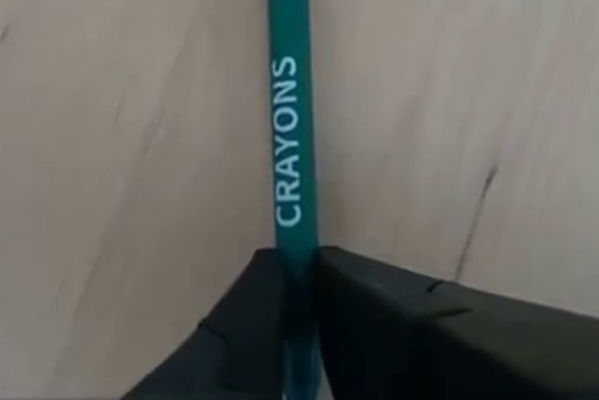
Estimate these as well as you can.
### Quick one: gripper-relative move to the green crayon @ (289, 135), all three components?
left 5 millimeters / up 32 millimeters / back 10 millimeters

